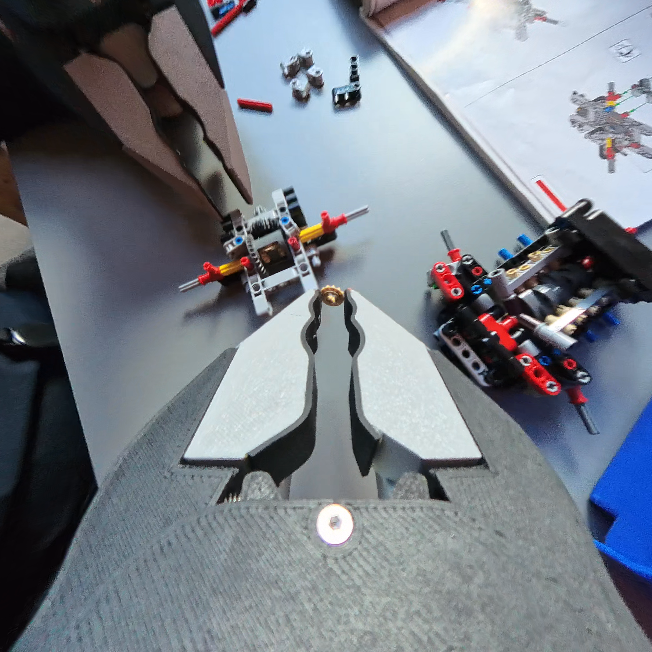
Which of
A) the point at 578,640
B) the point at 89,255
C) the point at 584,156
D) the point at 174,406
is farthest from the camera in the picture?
the point at 89,255

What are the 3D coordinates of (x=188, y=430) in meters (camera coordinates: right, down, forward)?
(-0.032, 0.024, 0.071)

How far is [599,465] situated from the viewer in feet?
0.506

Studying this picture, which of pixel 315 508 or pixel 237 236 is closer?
pixel 315 508

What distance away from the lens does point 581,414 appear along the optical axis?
5.77 inches

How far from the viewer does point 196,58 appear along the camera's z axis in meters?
0.167

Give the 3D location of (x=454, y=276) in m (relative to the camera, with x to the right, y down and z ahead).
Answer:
(0.073, -0.028, 0.165)

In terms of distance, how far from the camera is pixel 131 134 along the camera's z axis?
6.72 inches

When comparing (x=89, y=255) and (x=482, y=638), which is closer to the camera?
(x=482, y=638)

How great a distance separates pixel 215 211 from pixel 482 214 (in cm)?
18.0

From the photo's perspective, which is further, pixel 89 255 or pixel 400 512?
pixel 89 255

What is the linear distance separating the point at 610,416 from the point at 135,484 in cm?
21.8

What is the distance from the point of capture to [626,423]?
15.6cm

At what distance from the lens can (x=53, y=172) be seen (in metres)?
0.262

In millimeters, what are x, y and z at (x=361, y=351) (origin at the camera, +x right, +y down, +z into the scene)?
(12, 8, 96)

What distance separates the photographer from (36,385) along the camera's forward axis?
0.807 ft

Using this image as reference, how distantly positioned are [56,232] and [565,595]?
0.344m

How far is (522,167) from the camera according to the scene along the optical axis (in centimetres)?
19.3

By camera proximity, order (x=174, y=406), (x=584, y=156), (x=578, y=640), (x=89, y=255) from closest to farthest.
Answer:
(x=578, y=640) → (x=174, y=406) → (x=584, y=156) → (x=89, y=255)

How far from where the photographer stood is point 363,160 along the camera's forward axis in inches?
8.59

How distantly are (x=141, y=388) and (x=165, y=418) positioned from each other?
0.513 ft

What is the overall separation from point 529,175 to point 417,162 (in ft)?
0.242

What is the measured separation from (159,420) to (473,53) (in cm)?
31.3
